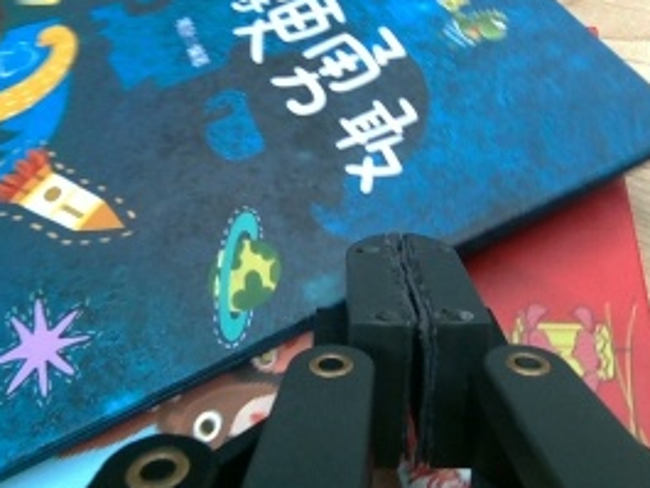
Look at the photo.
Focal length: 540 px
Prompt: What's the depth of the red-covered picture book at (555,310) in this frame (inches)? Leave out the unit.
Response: 4.5

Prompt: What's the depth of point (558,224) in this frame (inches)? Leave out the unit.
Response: 4.9

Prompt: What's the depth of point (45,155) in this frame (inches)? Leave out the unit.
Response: 5.3

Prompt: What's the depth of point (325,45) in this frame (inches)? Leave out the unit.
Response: 5.6

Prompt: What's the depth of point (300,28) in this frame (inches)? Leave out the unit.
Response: 5.8

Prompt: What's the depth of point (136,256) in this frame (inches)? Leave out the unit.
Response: 4.2

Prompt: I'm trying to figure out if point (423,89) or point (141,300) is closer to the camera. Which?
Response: point (141,300)

